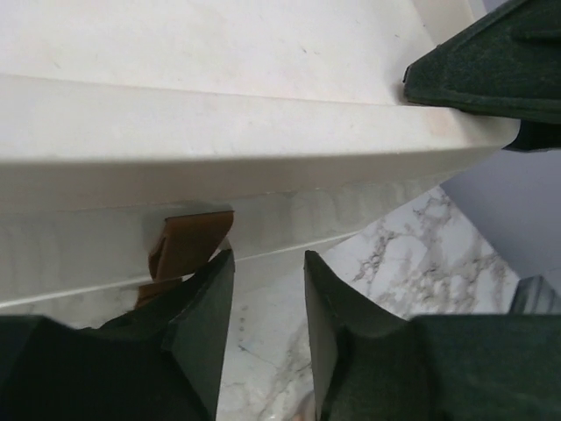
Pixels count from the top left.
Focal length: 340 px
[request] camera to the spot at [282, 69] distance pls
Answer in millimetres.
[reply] 100 mm
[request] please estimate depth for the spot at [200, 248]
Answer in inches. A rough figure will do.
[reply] 5 in
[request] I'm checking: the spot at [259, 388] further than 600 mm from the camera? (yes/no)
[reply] no
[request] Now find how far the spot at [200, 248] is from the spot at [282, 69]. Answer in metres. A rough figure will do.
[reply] 0.06 m
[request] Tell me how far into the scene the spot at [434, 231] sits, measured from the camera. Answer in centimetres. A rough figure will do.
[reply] 49 cm
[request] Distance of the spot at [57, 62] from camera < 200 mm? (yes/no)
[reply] yes
